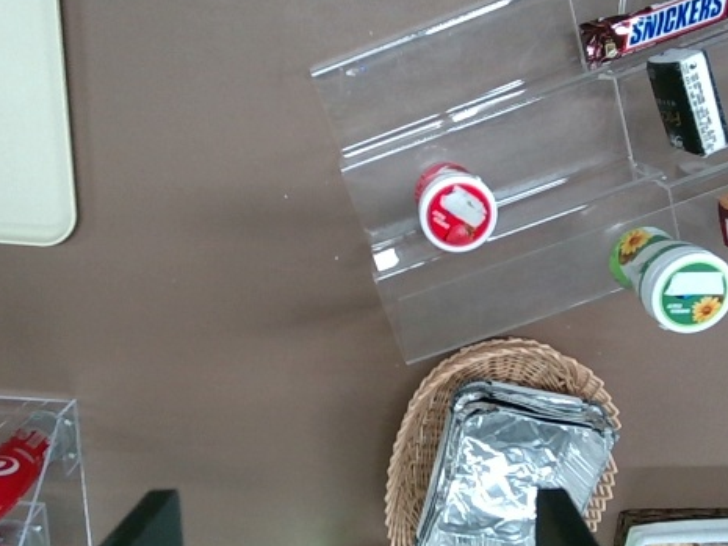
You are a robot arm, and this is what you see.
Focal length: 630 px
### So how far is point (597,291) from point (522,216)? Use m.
0.104 meters.

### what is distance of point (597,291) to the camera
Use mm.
512 millimeters.

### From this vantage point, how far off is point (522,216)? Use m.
0.574 meters.

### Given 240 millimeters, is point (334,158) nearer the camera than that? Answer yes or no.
No.

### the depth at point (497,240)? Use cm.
57.8 centimeters.

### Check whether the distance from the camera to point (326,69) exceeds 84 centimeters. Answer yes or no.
No.

